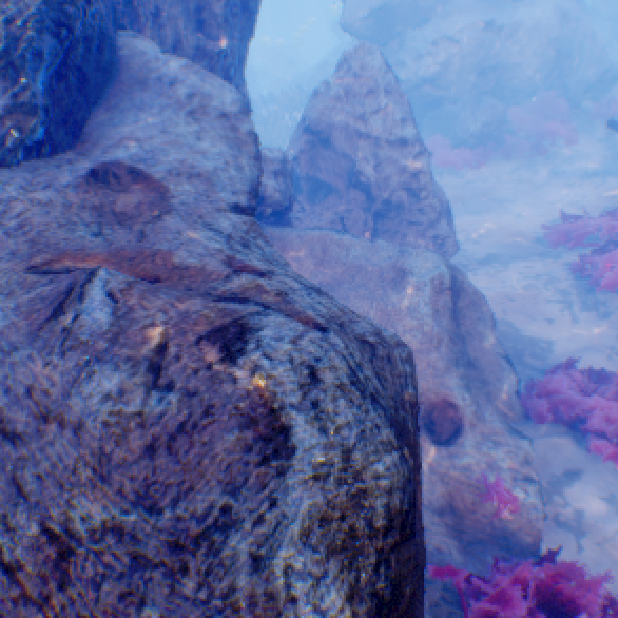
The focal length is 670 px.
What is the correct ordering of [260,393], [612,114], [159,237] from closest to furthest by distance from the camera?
[260,393], [159,237], [612,114]

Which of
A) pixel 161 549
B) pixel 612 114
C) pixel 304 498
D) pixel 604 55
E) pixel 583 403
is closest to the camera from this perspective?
pixel 304 498

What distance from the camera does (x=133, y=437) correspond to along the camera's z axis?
274 centimetres

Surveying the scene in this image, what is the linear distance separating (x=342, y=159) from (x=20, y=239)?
7.88 m

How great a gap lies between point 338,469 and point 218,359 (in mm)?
725

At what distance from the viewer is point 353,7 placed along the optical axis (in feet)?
64.6

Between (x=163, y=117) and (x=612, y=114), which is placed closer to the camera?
(x=163, y=117)

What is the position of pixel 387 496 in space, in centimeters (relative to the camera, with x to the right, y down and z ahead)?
(29, 68, 248)

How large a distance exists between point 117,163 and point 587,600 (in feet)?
14.9

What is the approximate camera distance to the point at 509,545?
6001 mm

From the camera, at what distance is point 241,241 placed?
15.0ft

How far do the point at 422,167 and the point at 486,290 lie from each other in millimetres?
2300

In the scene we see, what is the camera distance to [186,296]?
131 inches

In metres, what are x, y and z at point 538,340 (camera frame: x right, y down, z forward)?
(3.52, 0.46, 10.11)

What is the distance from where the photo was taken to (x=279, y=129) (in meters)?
23.4

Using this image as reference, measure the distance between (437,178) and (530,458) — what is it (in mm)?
11651

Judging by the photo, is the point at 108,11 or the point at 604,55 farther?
the point at 604,55

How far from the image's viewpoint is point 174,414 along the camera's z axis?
274 cm

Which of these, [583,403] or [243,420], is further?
[583,403]

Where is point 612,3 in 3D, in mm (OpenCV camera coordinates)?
(12426, -12512, 26298)

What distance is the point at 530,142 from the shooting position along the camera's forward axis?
729 inches

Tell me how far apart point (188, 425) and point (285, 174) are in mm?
6774

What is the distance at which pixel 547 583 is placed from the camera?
15.3 ft
